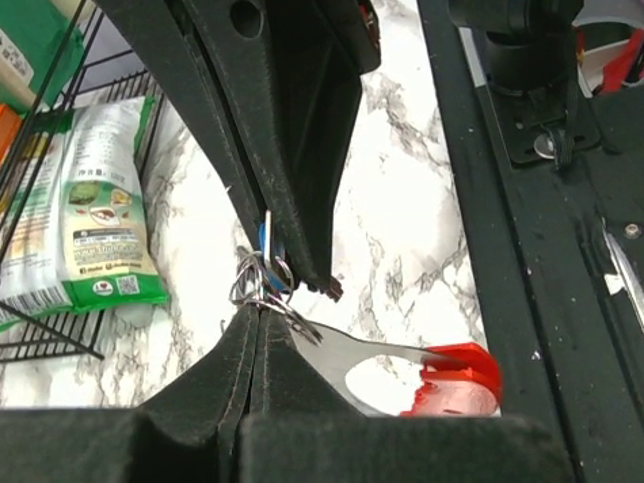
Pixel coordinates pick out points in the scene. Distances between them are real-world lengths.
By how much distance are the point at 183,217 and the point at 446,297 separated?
299 millimetres

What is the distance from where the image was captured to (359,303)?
1.458ft

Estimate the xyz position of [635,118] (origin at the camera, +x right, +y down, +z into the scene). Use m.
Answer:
(0.252, -0.099, 0.445)

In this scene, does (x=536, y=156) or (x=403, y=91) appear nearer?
(x=536, y=156)

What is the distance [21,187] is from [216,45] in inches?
18.08

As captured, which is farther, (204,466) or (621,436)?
(621,436)

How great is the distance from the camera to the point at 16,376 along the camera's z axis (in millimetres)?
534

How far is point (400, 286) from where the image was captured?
44.0cm

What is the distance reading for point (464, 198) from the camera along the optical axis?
1.541 ft

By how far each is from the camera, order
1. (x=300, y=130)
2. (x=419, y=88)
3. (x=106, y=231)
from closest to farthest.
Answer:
(x=300, y=130) < (x=106, y=231) < (x=419, y=88)

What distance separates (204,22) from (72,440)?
0.415 feet

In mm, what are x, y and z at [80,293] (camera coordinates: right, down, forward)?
(-230, 50, 489)

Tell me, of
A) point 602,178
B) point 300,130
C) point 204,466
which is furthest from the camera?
point 602,178

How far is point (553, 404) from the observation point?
35.9 cm

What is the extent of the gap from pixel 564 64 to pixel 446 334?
253 millimetres

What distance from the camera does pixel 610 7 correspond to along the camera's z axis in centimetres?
52.0

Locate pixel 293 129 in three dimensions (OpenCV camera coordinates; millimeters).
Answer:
(-9, -34, 162)

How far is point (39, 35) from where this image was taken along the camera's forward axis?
0.501 metres

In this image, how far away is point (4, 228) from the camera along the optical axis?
0.485 m

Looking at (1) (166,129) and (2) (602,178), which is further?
(1) (166,129)

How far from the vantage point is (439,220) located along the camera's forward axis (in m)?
0.461

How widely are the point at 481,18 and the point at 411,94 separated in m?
0.141

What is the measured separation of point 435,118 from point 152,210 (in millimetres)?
324
